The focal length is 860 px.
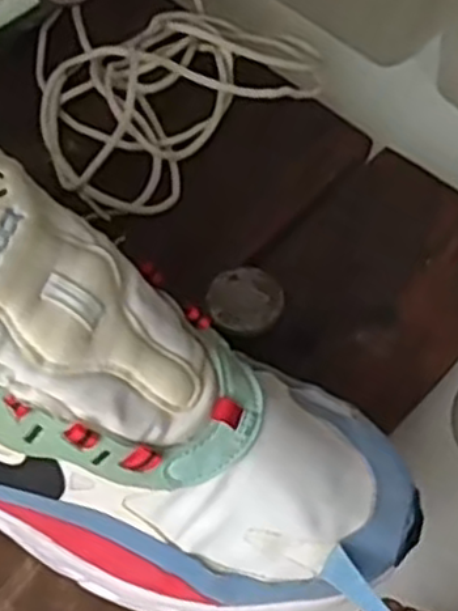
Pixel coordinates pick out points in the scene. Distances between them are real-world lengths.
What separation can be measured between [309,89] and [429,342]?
0.16m

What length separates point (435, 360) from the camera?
15.89 inches

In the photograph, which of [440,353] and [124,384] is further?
[440,353]

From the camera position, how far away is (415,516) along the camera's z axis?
1.046 feet

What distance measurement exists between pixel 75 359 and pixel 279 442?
8.4 cm

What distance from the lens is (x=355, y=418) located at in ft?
1.09

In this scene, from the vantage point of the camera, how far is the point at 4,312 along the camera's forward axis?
0.780ft

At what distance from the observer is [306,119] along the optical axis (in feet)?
1.52

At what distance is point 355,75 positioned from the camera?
0.56m

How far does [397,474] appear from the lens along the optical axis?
1.059ft

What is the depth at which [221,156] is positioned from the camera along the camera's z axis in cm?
44.7

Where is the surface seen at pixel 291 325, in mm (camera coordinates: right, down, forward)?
(28, 10, 400)

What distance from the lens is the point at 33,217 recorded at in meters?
0.24

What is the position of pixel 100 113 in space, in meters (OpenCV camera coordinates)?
(-0.066, -0.095, 0.446)

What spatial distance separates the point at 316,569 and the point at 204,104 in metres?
0.25

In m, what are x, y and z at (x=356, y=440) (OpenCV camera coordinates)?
(0.047, 0.051, 0.323)

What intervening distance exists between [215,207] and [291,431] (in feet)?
0.53

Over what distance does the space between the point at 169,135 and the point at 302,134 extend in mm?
68

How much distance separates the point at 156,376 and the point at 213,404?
25 millimetres
